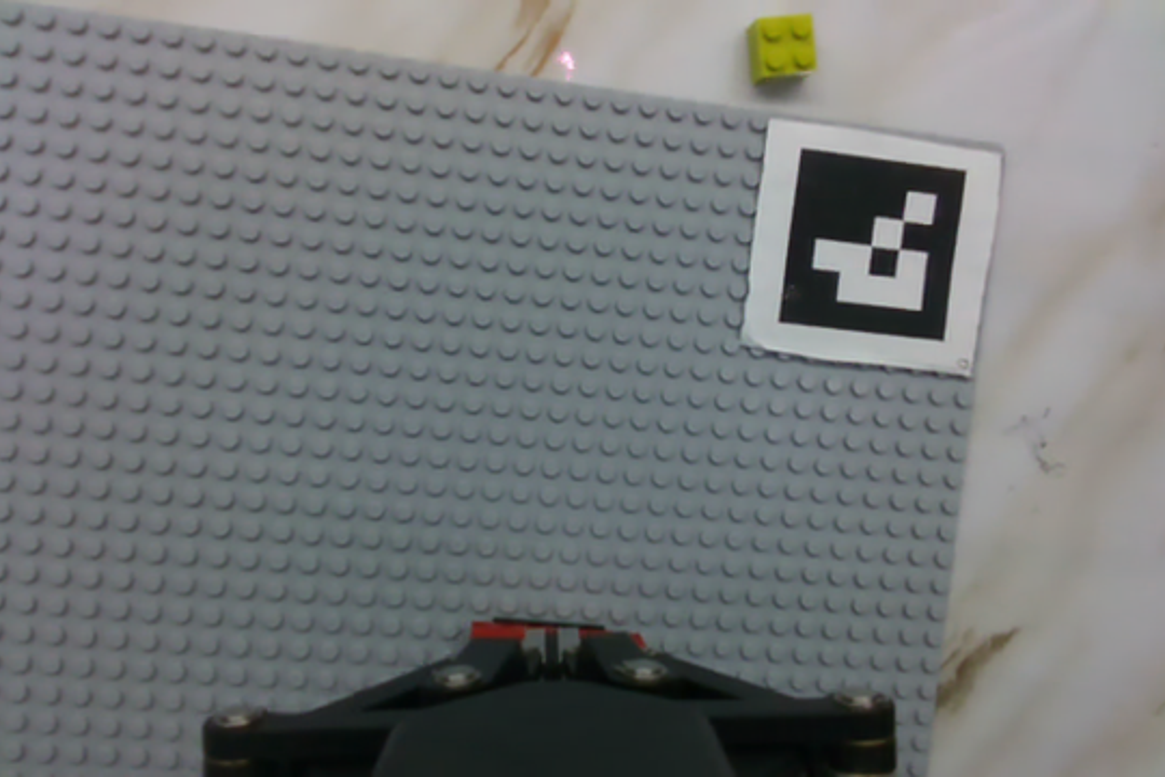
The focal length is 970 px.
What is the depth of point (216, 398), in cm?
26.3
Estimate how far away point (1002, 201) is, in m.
0.29
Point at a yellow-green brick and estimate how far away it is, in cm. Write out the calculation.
Location: (773, 55)
Opposite edges: (749, 51), (813, 45)
Size in the image = sqrt((813 - 749)**2 + (51 - 45)**2) = 64 px
Actual size ~ 1.8 cm
Depth = focal length * actual size / size in the image = 970 * 1.8 / 64 = 27.3 cm
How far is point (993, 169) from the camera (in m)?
0.28
